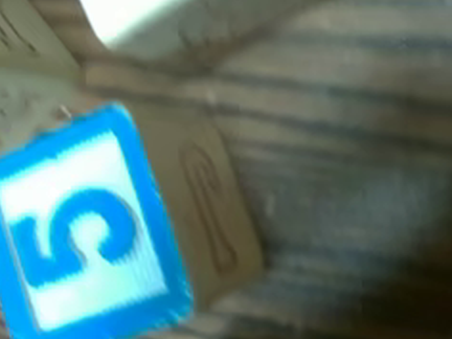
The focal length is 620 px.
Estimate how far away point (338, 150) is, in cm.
10.4
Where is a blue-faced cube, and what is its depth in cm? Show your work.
Position in the image: (110, 213)
Endpoints: (78, 119), (148, 330)
Size in pixels = √((148 - 78)² + (330 - 119)²) = 222 px
Actual size ≈ 3.0 cm
Depth = focal length × actual size / size in pixels = 620 × 3.0 / 222 = 8.4 cm
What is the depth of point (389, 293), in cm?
10.1
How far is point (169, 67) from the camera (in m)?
0.114
